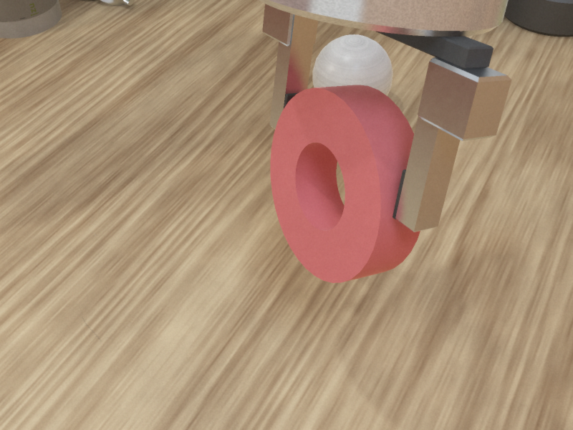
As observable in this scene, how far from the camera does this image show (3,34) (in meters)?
0.556

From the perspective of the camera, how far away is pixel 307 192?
0.255m

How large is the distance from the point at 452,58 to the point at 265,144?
27.5cm

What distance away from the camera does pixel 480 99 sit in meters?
0.176

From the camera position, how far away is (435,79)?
7.29 inches

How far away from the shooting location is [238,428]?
302 millimetres

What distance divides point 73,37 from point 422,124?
440 mm

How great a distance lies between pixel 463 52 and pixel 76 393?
0.785 ft

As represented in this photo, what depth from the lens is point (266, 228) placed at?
392 millimetres

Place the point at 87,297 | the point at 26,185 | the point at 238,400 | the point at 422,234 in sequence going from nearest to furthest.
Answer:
the point at 238,400
the point at 87,297
the point at 422,234
the point at 26,185

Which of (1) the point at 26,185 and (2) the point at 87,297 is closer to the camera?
(2) the point at 87,297

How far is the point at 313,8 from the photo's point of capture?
18.0cm

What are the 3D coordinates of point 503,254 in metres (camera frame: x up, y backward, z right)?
(-0.022, -0.374, 0.122)

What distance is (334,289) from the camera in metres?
0.358

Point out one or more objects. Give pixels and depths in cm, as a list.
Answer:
- ball (353, 64): 43.0 cm

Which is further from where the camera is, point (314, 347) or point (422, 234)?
point (422, 234)

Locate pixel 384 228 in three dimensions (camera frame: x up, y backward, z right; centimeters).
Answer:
(-0.4, -21.4, 3.2)

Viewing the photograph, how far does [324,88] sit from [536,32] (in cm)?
38.6
